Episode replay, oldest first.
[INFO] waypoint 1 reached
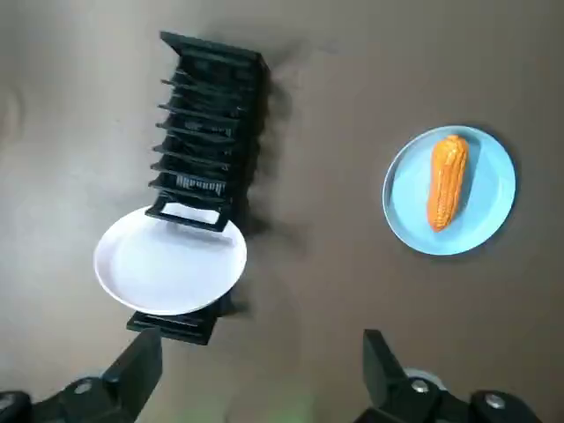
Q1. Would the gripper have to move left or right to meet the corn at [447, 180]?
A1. Right

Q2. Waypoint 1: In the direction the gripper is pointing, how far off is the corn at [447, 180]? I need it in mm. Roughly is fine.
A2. Around 307 millimeters

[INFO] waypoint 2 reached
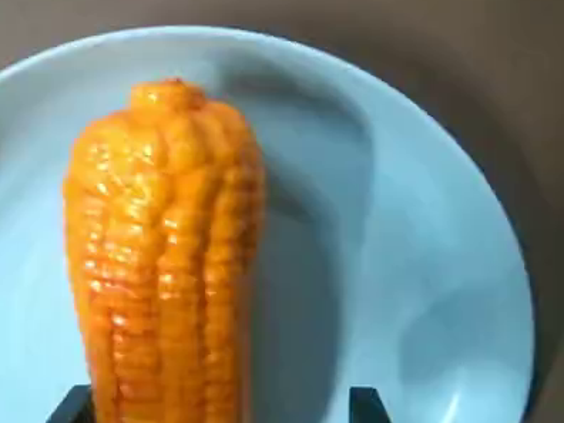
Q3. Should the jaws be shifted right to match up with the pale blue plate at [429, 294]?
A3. Yep

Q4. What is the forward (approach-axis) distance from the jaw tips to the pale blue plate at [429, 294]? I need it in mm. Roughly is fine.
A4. Around 12 millimeters

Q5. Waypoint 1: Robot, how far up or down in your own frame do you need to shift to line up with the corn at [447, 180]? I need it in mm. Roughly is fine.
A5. Up 62 millimeters

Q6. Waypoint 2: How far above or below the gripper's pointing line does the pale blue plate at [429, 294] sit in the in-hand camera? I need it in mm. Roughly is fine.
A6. Up 28 millimeters

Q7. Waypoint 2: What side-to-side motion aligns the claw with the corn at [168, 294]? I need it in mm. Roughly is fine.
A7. Left 10 millimeters

